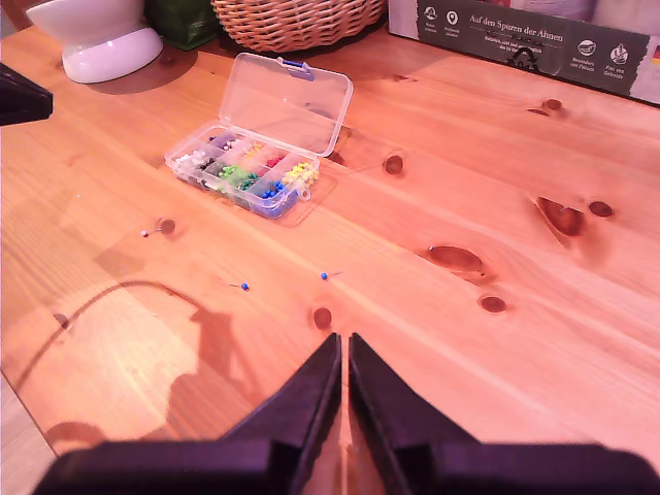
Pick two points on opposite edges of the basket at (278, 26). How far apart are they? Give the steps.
True span ≈ 15.7 cm
Opposite edges: (223, 26), (365, 26)
Span in pixels = 365 - 223 = 142 px
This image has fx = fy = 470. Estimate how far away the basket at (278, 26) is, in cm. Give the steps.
Distance from the camera = focal length · true span / span in pixels = 470 · 15.7 / 142 = 52.0 cm
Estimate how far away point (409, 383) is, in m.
0.249
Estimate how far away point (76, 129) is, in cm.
49.2
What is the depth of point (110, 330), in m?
0.302
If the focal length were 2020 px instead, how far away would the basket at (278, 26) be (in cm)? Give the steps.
Distance from the camera = focal length · true span / span in pixels = 2020 · 15.7 / 142 = 223.3 cm
